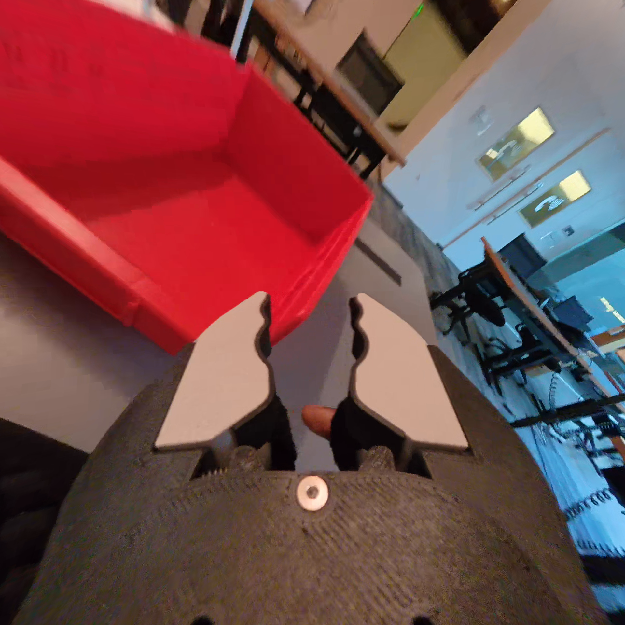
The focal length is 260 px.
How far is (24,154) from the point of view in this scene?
173 millimetres

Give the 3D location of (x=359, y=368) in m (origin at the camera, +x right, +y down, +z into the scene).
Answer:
(0.015, 0.018, 0.083)

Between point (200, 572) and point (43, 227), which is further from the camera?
point (43, 227)

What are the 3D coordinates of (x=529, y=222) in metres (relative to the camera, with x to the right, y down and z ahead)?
(3.538, -1.471, 4.270)

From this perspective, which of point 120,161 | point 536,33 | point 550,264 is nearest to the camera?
point 120,161

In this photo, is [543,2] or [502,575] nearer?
[502,575]

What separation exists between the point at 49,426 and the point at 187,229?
0.588 ft

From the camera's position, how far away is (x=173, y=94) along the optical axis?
0.239 meters

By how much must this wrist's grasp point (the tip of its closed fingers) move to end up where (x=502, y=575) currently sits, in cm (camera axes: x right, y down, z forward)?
(3.0, 4.9, -10.4)

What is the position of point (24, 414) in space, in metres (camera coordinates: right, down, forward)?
(-0.135, 0.048, 0.123)

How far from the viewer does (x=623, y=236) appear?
3.886 m

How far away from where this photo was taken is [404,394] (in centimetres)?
7.5

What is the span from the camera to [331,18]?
3.414 meters

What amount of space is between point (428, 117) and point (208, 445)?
531.6cm

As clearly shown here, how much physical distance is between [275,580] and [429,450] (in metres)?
0.041

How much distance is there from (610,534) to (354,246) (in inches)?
158.73

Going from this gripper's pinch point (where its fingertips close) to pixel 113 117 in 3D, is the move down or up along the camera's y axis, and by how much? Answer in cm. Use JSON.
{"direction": "up", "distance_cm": 14.6}

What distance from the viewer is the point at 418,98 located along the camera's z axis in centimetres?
489.1

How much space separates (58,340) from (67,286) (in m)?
0.036

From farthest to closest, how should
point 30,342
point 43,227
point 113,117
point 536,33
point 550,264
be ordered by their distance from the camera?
point 550,264 → point 536,33 → point 113,117 → point 30,342 → point 43,227

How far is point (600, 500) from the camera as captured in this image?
1.280 meters

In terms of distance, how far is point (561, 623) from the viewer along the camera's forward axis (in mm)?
37

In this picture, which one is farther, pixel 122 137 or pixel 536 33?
pixel 536 33

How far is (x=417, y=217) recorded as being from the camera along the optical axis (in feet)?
14.939

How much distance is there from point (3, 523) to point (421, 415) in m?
0.147

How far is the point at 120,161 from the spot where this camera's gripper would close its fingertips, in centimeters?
23.4

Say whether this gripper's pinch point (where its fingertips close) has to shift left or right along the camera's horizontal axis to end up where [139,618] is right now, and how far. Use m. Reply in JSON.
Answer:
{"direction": "left", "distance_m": 0.024}
